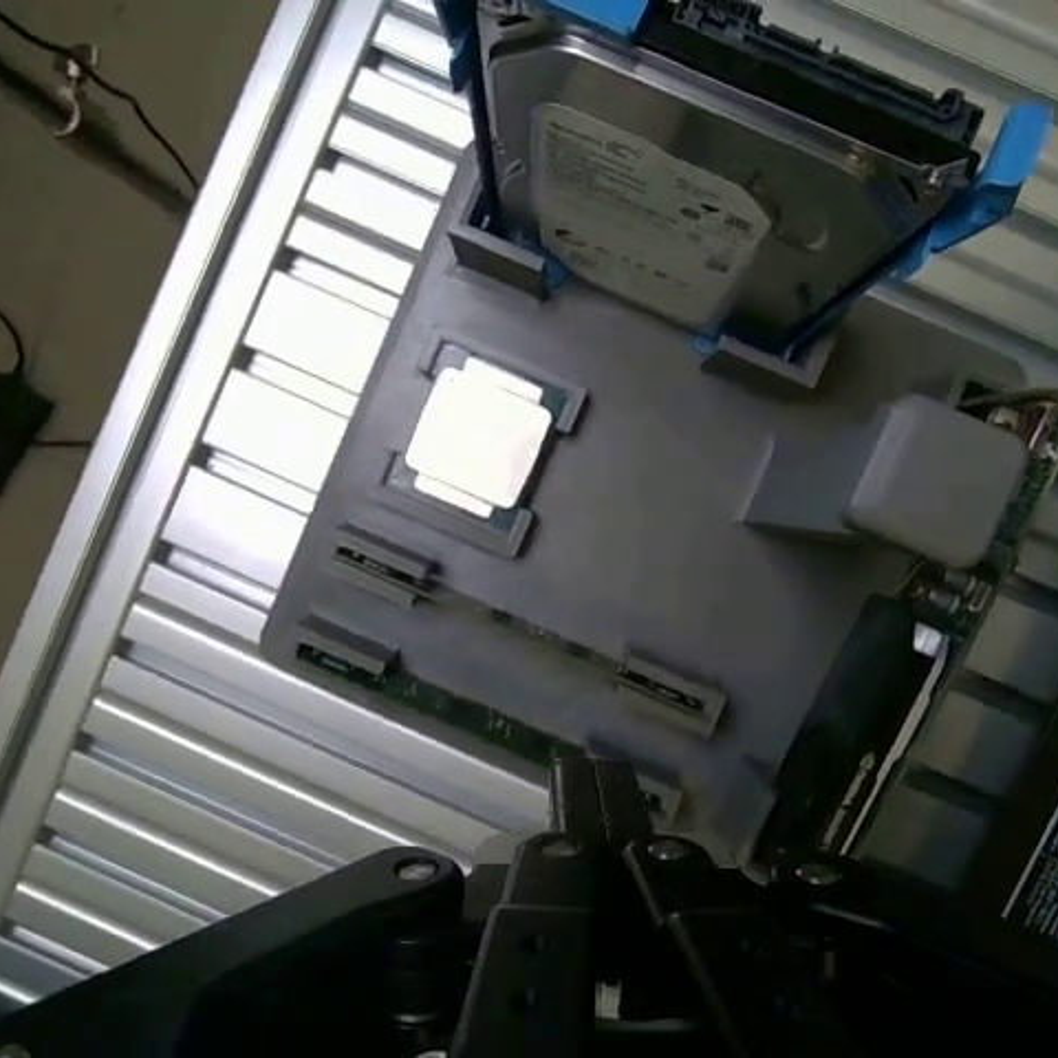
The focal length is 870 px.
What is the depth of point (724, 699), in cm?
29.3
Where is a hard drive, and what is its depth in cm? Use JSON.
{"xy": [702, 179], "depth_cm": 19.2}
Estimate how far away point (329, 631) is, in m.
0.30
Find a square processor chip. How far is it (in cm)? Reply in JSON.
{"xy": [474, 435], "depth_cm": 29.8}
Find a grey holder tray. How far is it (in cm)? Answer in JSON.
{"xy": [702, 552], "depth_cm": 31.0}
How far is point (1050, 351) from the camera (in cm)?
31.1
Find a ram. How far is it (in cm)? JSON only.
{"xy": [479, 710], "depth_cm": 31.3}
